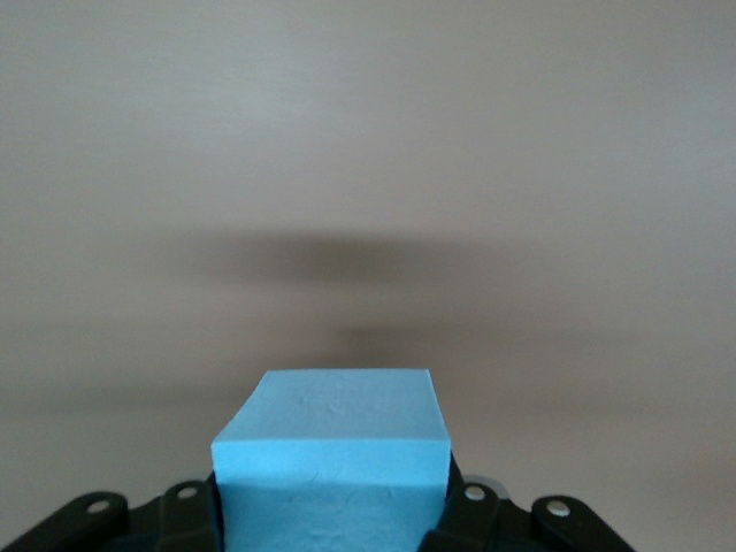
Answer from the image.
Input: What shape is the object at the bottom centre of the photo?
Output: A block with flat faces
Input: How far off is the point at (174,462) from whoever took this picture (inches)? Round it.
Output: 12 in.
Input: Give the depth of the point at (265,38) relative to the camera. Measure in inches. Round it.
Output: 10 in.
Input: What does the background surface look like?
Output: It is a plain, smooth greyish-beige surface with soft, blurry shadows on it.
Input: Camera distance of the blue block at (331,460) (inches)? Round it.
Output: 4 in.
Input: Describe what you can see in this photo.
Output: A light blue block sits at the bottom centre, between the black fingers of a gripper. Behind it is a plain greyish-beige surface with blurry dark shadows. Nothing else stands out in the scene.
